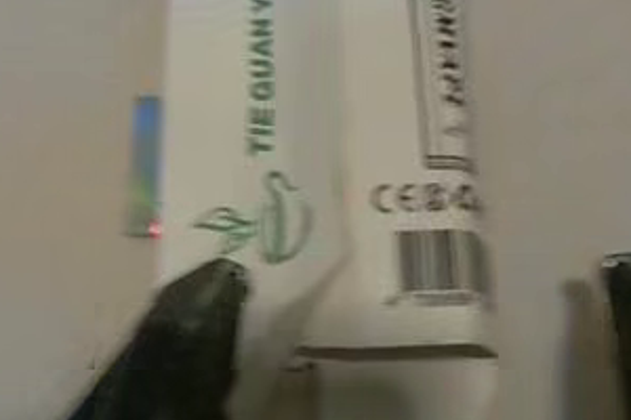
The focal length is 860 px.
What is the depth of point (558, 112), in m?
0.123
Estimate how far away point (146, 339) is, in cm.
8.4
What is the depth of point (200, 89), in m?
0.123
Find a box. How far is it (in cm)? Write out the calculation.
Pixel: (333, 32)
Endpoints: (164, 86), (464, 64)
Apparent size = sqrt((464 - 164)**2 + (86 - 64)**2) = 301 px
Physical size ~ 4.3 cm
Distance from the camera = focal length * physical size / apparent size = 860 * 4.3 / 301 = 12.3 cm
